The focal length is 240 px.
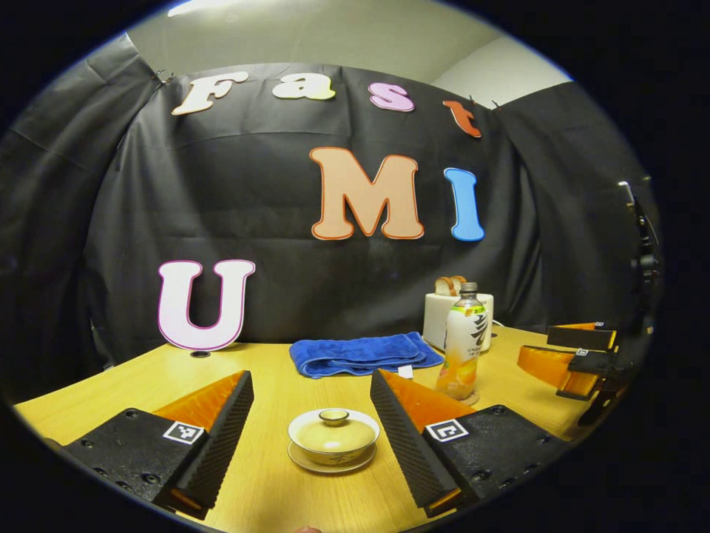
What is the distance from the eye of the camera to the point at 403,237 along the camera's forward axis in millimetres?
693

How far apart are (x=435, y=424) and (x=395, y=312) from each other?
640 mm

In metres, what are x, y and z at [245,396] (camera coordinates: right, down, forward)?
(-0.060, 0.086, 0.107)

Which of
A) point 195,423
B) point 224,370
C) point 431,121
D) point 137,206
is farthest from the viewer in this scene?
point 431,121

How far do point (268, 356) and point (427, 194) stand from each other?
0.705 m

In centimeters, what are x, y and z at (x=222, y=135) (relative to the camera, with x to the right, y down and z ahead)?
(-38.7, -48.2, 55.2)

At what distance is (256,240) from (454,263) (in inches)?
24.40

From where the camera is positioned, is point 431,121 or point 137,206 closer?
point 137,206

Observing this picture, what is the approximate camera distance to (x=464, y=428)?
0.061m

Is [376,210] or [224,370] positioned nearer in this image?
[224,370]

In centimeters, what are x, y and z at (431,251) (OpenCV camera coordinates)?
(24.2, -5.4, 71.8)

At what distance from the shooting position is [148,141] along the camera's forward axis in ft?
1.467

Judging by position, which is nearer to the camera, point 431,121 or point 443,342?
point 443,342

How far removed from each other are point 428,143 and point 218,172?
709mm

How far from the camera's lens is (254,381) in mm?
353

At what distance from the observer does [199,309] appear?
21.88 inches

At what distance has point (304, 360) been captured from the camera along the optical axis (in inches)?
17.04

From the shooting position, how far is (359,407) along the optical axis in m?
0.287

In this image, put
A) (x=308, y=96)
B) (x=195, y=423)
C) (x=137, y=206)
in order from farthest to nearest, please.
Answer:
(x=308, y=96)
(x=137, y=206)
(x=195, y=423)

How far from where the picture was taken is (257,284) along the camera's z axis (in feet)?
1.958

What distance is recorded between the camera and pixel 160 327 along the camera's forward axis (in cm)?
45.2

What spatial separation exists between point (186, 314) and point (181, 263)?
0.164 meters

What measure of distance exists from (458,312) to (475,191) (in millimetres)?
701
